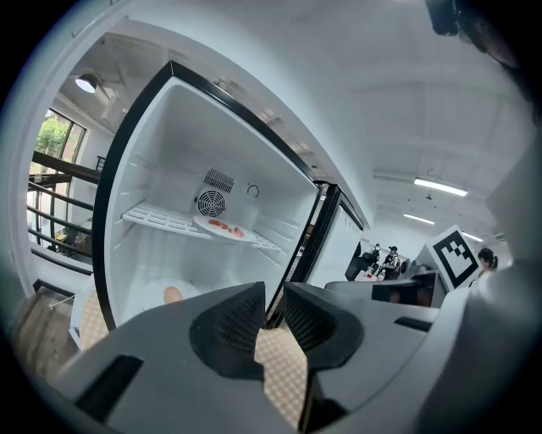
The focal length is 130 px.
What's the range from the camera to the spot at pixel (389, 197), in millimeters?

3868 millimeters.

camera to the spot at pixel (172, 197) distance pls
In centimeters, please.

29.4 centimeters.

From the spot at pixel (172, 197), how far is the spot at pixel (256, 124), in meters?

0.287 meters.

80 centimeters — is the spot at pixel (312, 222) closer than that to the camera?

Yep.

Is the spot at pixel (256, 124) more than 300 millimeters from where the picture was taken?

Nope.

